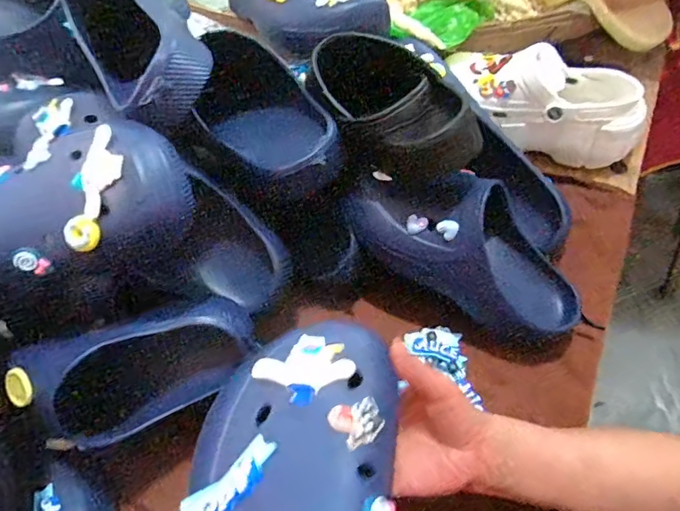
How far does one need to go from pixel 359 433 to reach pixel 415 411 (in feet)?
0.27

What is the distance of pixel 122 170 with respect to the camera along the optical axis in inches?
13.64

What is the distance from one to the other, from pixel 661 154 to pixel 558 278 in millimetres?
696

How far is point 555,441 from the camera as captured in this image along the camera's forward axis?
36.9cm

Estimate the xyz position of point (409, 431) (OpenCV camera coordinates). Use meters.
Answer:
(0.049, 0.124, 0.350)

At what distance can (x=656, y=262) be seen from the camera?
3.566 feet

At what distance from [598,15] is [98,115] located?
24.57 inches

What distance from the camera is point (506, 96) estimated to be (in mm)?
552

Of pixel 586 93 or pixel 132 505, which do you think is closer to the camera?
pixel 132 505

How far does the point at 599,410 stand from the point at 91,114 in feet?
3.47

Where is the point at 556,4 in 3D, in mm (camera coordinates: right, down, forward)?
(302, -349, 673)

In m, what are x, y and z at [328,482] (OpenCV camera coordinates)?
(-0.006, 0.117, 0.257)

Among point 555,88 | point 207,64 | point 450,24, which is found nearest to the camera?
point 207,64

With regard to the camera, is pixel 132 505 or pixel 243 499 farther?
pixel 132 505

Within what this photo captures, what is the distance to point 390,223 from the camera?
47.4cm

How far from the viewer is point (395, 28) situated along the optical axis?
0.56 meters

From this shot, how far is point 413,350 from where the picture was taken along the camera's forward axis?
50.1 centimetres

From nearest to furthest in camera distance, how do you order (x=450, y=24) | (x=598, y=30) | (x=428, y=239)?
(x=428, y=239), (x=450, y=24), (x=598, y=30)

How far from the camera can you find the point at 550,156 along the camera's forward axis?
23.63 inches

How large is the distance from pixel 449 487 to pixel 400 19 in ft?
1.66

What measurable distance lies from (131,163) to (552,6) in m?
0.62

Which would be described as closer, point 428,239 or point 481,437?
point 481,437

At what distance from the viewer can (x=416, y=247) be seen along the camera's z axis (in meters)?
0.47
